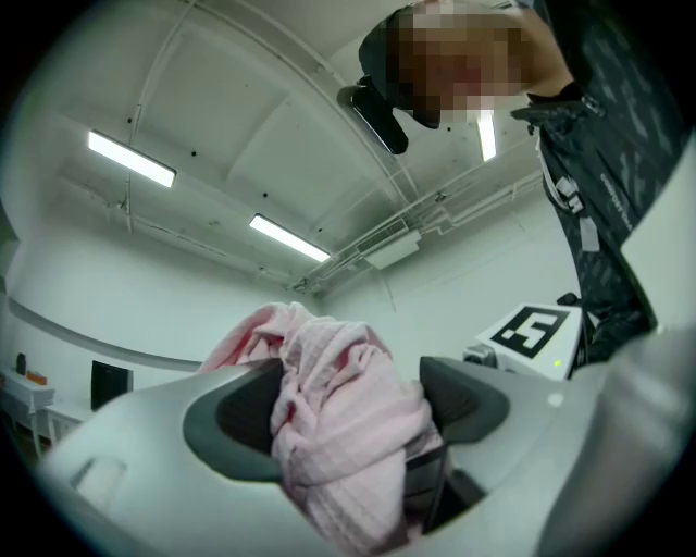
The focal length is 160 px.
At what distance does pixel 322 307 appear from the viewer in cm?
391.0

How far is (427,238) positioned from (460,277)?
957mm

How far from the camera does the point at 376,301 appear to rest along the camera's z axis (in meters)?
3.144

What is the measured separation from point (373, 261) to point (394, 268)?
0.543 m

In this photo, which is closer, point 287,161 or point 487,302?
point 287,161

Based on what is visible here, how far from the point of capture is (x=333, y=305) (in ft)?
12.277

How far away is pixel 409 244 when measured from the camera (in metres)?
2.574

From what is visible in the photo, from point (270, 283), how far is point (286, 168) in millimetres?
2187

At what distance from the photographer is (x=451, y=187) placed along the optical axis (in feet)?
7.559

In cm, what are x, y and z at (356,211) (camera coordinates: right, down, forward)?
(5.6, -107.7, 261.1)

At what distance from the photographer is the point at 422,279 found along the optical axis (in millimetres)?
2754

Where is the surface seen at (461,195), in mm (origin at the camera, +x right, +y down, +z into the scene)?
(1993, -1492, 2510)

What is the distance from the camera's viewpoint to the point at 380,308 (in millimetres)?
3060

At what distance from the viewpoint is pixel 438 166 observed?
2191 mm

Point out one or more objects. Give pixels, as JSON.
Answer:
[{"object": "white ceiling", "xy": [250, 121]}]

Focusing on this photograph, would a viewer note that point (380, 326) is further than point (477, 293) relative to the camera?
Yes

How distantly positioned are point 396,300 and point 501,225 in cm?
229.3

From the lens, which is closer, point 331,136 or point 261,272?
point 331,136
